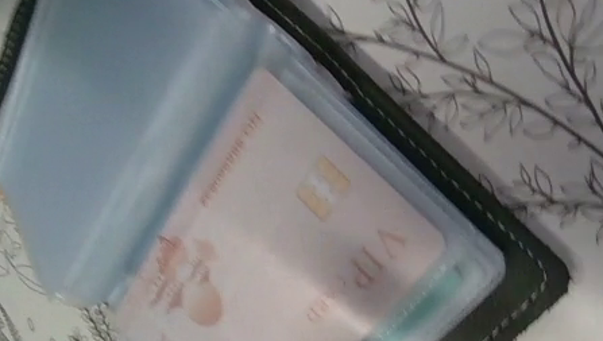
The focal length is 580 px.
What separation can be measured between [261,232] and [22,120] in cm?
8.7

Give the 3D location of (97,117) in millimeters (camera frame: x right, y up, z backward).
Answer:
(-50, 13, -154)

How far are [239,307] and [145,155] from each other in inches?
1.69

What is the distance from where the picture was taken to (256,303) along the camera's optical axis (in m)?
0.14

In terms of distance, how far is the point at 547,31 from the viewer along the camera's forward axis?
10.3cm

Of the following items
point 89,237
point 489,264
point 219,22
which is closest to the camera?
point 489,264

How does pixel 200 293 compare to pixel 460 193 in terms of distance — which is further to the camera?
pixel 200 293

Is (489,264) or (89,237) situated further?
(89,237)

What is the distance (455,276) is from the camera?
0.365ft

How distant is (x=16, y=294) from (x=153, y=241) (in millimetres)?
88

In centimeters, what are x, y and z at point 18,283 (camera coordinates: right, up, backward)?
(-9.6, -3.9, -20.8)

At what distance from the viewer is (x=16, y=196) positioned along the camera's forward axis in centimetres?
18.1

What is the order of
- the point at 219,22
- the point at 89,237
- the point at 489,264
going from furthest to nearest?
1. the point at 89,237
2. the point at 219,22
3. the point at 489,264

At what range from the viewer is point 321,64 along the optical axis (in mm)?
126

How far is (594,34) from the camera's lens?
99mm

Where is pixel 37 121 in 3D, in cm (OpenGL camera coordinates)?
(-7.2, 1.3, -17.2)

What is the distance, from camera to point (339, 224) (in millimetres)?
122

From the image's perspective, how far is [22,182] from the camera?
0.586 ft

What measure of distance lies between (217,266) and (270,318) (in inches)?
0.71

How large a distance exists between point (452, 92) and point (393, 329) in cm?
5.1

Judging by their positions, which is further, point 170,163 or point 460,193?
point 170,163

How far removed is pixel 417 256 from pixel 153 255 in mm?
71

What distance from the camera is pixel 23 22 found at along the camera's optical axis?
175 mm
